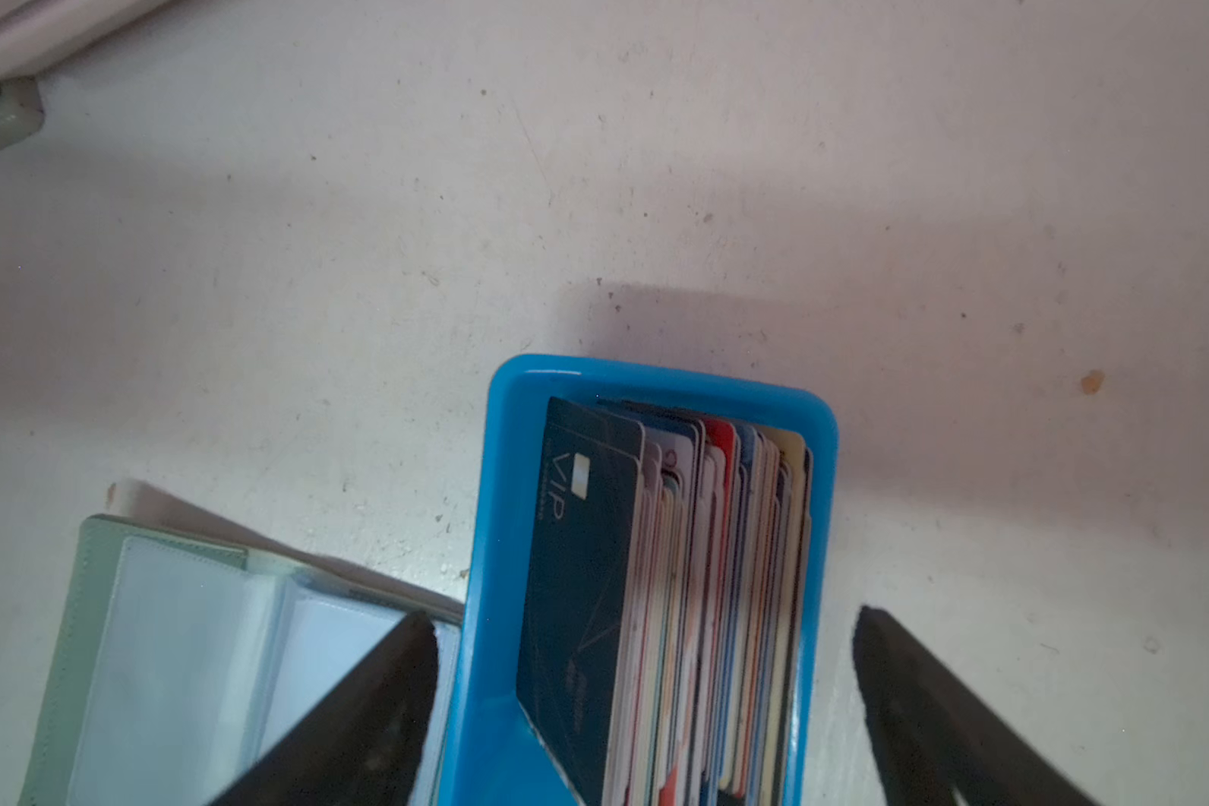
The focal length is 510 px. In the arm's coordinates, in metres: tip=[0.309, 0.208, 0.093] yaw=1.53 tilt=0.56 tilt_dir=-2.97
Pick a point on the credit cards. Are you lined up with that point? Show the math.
Credit cards: pixel (697, 588)
Spot straight below the gripper: (650, 572)
Gap right in the image ≈ 0.012 m
Gap up in the image ≈ -0.005 m
Image right, in the arm's axes = (cos(yaw), sin(yaw)) = (cos(1.53), sin(1.53)) = (0.041, 0.999)
Image up, in the arm's axes = (-sin(yaw), cos(yaw)) = (-0.999, 0.041)
Move = gap right * image right + gap up * image up = 0.012 * (0.041, 0.999) + (-0.005) * (-0.999, 0.041) = (0.005, 0.012) m
New position = tip + move = (0.309, 0.208) + (0.005, 0.012) = (0.314, 0.220) m
Distance to move = sqrt(0.005^2 + 0.012^2) = 0.013 m
Lined up (within 0.02 m)? 0.013 < 0.02, so yes
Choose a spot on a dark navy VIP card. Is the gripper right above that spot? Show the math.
Dark navy VIP card: pixel (582, 573)
Spot straight below the gripper: (650, 572)
Gap right in the image ≈ -0.020 m
Gap up in the image ≈ -0.004 m
Image right, in the arm's axes = (cos(yaw), sin(yaw)) = (cos(1.53), sin(1.53)) = (0.041, 0.999)
Image up, in the arm's axes = (-sin(yaw), cos(yaw)) = (-0.999, 0.041)
Move = gap right * image right + gap up * image up = -0.020 * (0.041, 0.999) + (-0.004) * (-0.999, 0.041) = (0.003, -0.020) m
New position = tip + move = (0.309, 0.208) + (0.003, -0.020) = (0.312, 0.188) m
Distance to move = sqrt(0.003^2 + (-0.020)^2) = 0.02022 m
Lined up (within 0.02 m)? 0.02022 >= 0.02, so no
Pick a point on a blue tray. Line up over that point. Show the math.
Blue tray: pixel (483, 526)
Spot straight below the gripper: (650, 572)
Gap right in the image ≈ -0.046 m
Gap up in the image ≈ 0.008 m
Image right, in the arm's axes = (cos(yaw), sin(yaw)) = (cos(1.53), sin(1.53)) = (0.041, 0.999)
Image up, in the arm's axes = (-sin(yaw), cos(yaw)) = (-0.999, 0.041)
Move = gap right * image right + gap up * image up = -0.046 * (0.041, 0.999) + 0.008 * (-0.999, 0.041) = (-0.010, -0.046) m
New position = tip + move = (0.309, 0.208) + (-0.010, -0.046) = (0.299, 0.162) m
Distance to move = sqrt((-0.010)^2 + (-0.046)^2) = 0.047 m
Lined up already (within 0.02 m)? 0.047 >= 0.02, so no
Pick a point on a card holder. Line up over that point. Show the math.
Card holder: pixel (175, 652)
Spot straight below the gripper: (650, 572)
Gap right in the image ≈ -0.178 m
Gap up in the image ≈ -0.046 m
Image right, in the arm's axes = (cos(yaw), sin(yaw)) = (cos(1.53), sin(1.53)) = (0.041, 0.999)
Image up, in the arm's axes = (-sin(yaw), cos(yaw)) = (-0.999, 0.041)
Move = gap right * image right + gap up * image up = -0.178 * (0.041, 0.999) + (-0.046) * (-0.999, 0.041) = (0.039, -0.180) m
New position = tip + move = (0.309, 0.208) + (0.039, -0.180) = (0.348, 0.028) m
Distance to move = sqrt(0.039^2 + (-0.180)^2) = 0.184 m
Lined up already (within 0.02 m)? 0.184 >= 0.02, so no
